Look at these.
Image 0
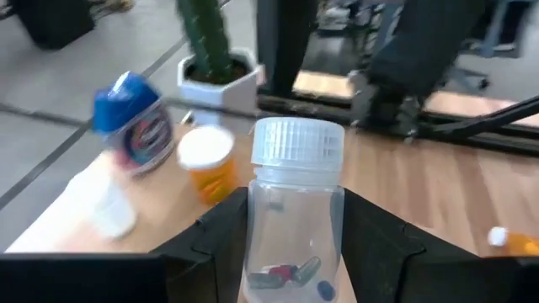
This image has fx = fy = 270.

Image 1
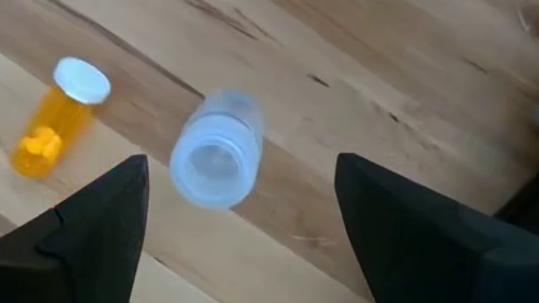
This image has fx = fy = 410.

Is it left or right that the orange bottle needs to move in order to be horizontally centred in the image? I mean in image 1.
Right.

